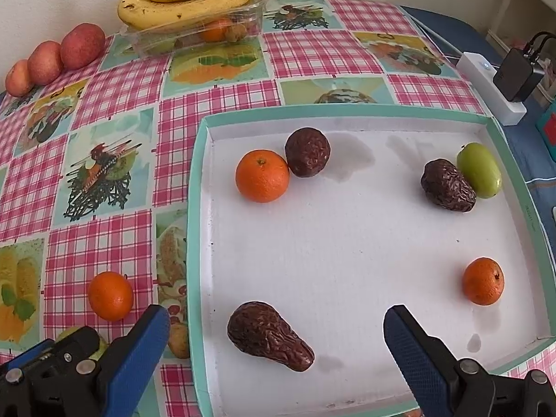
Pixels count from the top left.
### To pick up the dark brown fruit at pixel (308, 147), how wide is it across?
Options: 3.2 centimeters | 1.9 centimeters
3.2 centimeters

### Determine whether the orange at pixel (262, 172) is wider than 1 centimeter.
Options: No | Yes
Yes

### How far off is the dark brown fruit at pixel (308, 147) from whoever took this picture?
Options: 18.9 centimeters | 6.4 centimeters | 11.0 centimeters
18.9 centimeters

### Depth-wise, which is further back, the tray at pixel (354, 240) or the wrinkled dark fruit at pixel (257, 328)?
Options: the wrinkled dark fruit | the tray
the tray

